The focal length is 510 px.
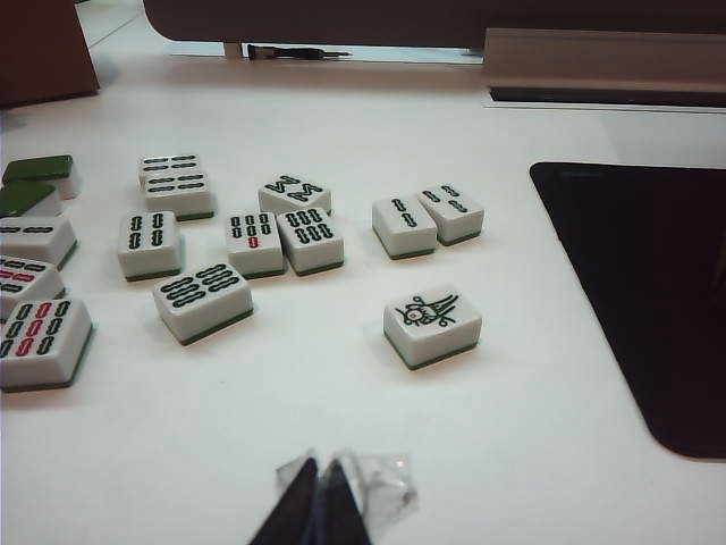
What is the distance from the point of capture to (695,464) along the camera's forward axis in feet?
0.75

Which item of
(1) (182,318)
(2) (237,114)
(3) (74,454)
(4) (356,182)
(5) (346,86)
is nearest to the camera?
(3) (74,454)

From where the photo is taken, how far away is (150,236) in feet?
1.04

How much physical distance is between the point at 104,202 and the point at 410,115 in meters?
0.31

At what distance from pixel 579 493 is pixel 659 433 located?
0.05m

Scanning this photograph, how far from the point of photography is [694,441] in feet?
0.77

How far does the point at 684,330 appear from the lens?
292 millimetres

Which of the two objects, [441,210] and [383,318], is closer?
[383,318]

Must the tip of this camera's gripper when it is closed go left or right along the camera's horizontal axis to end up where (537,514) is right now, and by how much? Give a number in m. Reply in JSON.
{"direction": "right", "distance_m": 0.076}

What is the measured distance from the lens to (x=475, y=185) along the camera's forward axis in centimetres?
42.5

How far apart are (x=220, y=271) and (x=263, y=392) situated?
78 mm

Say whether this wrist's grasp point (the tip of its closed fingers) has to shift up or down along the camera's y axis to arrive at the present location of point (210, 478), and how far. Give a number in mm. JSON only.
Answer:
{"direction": "down", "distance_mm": 48}

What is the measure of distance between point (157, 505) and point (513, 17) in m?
0.65

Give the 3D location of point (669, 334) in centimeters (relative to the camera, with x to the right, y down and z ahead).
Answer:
(16.6, 3.4, 29.0)

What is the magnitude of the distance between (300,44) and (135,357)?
0.53m

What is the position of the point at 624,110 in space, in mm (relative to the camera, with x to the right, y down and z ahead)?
(275, -178, 566)

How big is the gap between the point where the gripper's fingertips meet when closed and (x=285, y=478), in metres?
0.14

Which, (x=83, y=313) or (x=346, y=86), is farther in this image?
(x=346, y=86)

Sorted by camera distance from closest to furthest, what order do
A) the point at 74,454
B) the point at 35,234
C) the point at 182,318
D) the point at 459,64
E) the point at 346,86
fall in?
the point at 74,454, the point at 182,318, the point at 35,234, the point at 346,86, the point at 459,64

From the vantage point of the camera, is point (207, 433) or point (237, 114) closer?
point (207, 433)

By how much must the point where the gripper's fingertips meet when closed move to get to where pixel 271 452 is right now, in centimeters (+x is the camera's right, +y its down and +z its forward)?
(-3.5, 4.1, 13.3)

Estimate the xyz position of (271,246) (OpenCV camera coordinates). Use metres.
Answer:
(-0.062, -0.016, 0.313)

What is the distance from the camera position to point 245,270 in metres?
0.32

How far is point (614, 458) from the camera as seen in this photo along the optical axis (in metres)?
0.23

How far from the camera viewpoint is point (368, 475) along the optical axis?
0.22 m

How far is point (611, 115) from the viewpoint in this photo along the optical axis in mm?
555

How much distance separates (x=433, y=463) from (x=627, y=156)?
0.38 m
